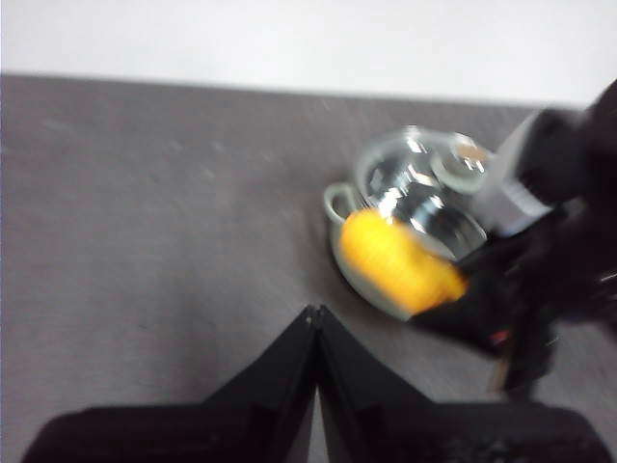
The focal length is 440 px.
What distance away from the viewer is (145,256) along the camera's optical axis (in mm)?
537

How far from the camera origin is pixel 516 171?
0.245 meters

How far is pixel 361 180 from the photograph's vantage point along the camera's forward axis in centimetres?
49.8

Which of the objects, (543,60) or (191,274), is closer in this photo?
(191,274)

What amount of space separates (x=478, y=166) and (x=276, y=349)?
16.30 inches

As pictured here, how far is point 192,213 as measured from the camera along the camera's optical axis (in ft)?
1.963

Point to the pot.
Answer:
(366, 285)

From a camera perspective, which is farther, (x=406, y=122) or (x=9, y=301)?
(x=406, y=122)

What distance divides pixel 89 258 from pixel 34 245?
0.065 meters

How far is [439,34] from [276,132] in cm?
38.0

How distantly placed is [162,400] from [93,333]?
107 millimetres

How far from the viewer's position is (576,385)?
1.731ft

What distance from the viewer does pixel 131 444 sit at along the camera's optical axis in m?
0.052

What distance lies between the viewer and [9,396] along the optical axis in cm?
40.3

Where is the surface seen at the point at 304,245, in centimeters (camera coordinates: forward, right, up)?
(59.6, -1.6, -1.8)

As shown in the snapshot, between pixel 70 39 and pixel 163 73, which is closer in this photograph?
pixel 70 39

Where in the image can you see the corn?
(400,260)

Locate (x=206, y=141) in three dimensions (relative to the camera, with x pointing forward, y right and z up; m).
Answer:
(0.710, -0.176, 0.147)

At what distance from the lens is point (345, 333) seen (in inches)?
4.23
